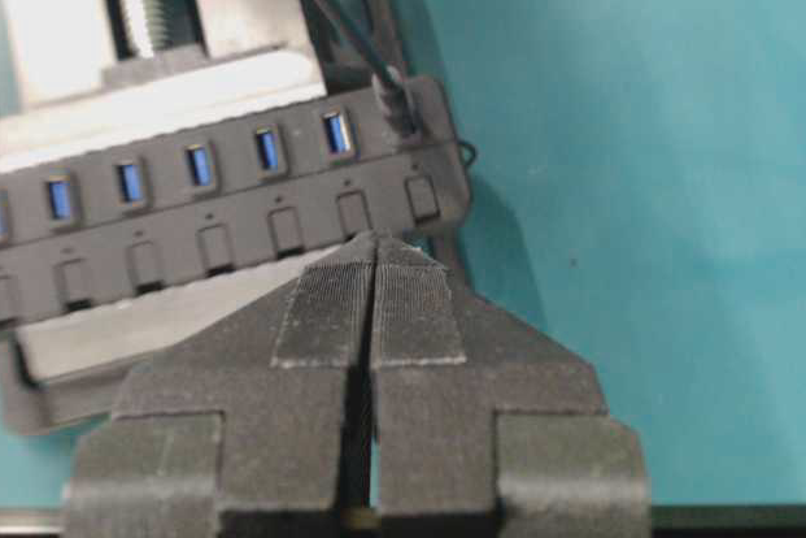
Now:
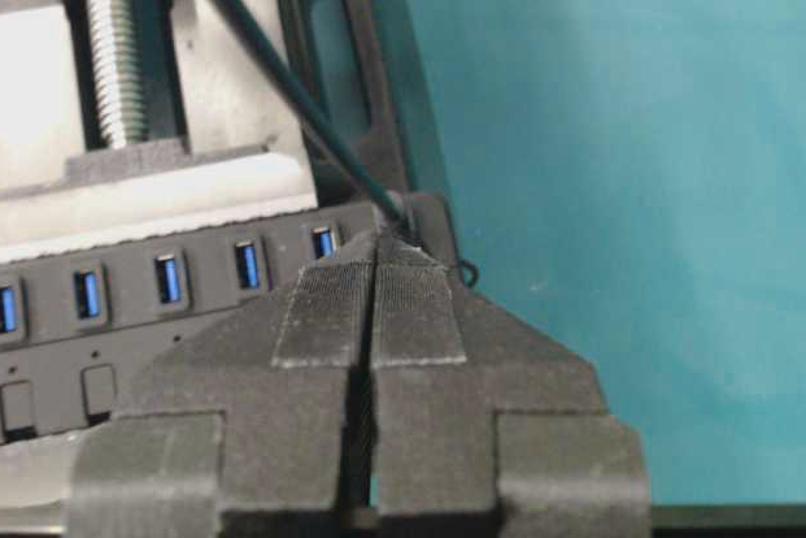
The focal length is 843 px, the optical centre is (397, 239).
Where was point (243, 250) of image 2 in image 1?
[262, 136]
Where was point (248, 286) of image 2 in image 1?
[269, 167]
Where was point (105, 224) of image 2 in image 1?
[139, 121]
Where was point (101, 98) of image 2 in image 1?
[128, 16]
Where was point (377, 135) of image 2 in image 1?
[379, 40]
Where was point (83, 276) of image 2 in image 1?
[124, 167]
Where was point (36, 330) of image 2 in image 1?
[86, 216]
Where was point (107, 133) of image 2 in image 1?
[134, 44]
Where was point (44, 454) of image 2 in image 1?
[100, 321]
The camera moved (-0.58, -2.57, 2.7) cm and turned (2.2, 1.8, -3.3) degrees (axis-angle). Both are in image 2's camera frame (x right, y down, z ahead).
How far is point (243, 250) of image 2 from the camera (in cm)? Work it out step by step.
Match in image 1: (262, 136)
Lens distortion: small
With the camera's turn undone = (262, 136) rotated by (-2.2, -1.8, 3.3) degrees = (241, 160)
Parallax in y = 160 - 250 = -90 px
Pixels from centre = 160 - 239 = -79 px
Depth = (focal length * move down - pixels from centre * move ahead) / parallax = (843 * (-2.57) - (-79) * 2.7) / (-90) = (-2166.51 - (-213.3)) / (-90) = -1953.21 / (-90) = 21.7 cm
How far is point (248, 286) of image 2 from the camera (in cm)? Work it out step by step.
Match in image 1: (269, 167)
Lens distortion: small
With the camera's turn undone = (269, 167) rotated by (-2.2, -1.8, 3.3) degrees = (246, 191)
Parallax in y = 191 - 286 = -95 px
Pixels from centre = 191 - 239 = -48 px
Depth = (focal length * move down - pixels from centre * move ahead) / parallax = (843 * (-2.57) - (-48) * 2.7) / (-95) = (-2166.51 - (-129.6)) / (-95) = -2036.91 / (-95) = 21.4 cm
